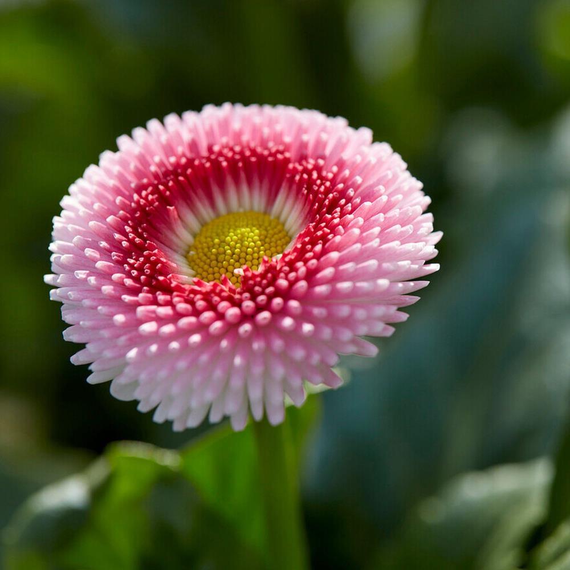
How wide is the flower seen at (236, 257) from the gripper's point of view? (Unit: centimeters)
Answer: 3.8 cm
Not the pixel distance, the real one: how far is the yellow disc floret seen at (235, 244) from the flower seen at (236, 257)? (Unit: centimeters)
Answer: 0.2 cm
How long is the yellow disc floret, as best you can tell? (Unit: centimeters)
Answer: 1.1 cm
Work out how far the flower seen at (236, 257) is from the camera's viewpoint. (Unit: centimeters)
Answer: 12.2 cm
